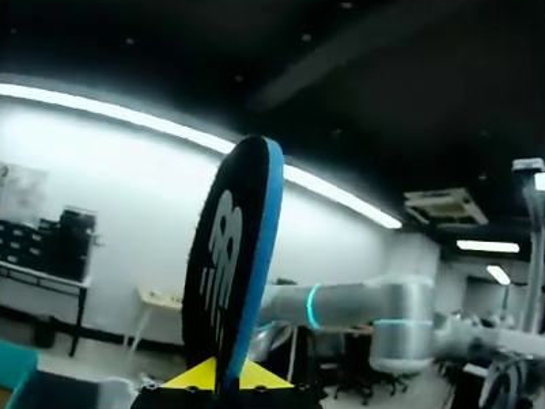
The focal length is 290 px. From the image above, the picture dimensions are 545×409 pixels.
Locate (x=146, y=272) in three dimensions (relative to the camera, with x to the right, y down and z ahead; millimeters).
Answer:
(-1348, 709, 2800)

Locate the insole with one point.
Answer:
(231, 256)

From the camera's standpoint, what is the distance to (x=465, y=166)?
3.307m

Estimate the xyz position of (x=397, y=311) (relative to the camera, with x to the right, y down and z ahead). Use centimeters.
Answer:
(22.3, 17.5, 44.1)

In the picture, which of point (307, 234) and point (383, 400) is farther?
point (307, 234)

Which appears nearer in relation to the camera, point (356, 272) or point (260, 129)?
point (260, 129)

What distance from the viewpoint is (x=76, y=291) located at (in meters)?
2.403

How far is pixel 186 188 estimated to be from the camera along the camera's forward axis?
10.336 feet

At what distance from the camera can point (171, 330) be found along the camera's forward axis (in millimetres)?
2923

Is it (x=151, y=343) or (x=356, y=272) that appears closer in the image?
(x=151, y=343)

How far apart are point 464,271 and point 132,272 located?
7553mm

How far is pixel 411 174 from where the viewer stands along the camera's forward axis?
4102 millimetres

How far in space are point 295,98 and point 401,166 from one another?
75.92 inches

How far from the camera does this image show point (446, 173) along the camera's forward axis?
3.414m

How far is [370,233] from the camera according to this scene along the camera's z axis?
4587 millimetres

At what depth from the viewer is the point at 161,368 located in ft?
7.821

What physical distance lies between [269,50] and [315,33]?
2.174 feet

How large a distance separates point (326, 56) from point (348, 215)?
2.795 metres
